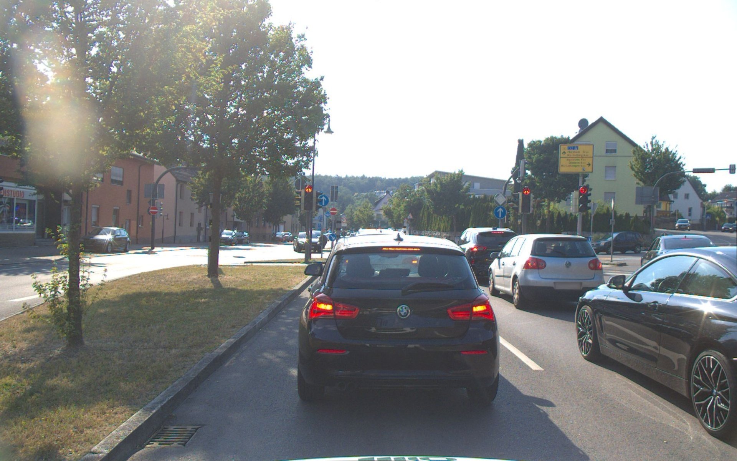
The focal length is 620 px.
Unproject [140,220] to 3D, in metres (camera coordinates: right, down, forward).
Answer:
(-20.24, -0.53, 53.65)

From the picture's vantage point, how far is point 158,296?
1287 cm

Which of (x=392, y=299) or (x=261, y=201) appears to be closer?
(x=392, y=299)

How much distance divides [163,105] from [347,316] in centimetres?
321

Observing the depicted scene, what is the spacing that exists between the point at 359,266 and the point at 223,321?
3796mm

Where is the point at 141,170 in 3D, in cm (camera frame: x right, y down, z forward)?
(-1986, -455, 5268)

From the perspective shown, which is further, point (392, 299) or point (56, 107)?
point (56, 107)

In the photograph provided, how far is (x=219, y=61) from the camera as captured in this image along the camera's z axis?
24.6 ft

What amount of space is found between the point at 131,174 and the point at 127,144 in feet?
155

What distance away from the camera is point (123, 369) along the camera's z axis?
19.7 feet

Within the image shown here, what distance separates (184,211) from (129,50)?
59584mm

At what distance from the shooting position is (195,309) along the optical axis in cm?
1078

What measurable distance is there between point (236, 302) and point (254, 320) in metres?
2.42

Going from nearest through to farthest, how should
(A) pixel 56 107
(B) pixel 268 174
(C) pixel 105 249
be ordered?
(A) pixel 56 107 → (B) pixel 268 174 → (C) pixel 105 249

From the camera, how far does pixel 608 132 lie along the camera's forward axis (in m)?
69.2

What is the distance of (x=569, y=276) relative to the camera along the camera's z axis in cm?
1203

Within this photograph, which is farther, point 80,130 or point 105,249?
point 105,249

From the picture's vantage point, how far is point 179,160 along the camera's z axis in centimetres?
1565

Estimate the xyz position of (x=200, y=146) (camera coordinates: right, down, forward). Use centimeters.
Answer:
(-488, -215, 1736)

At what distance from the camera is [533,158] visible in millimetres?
53091

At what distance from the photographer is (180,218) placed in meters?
63.0

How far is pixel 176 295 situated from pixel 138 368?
716 cm

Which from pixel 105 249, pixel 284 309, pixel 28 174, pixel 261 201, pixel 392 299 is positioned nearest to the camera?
pixel 392 299
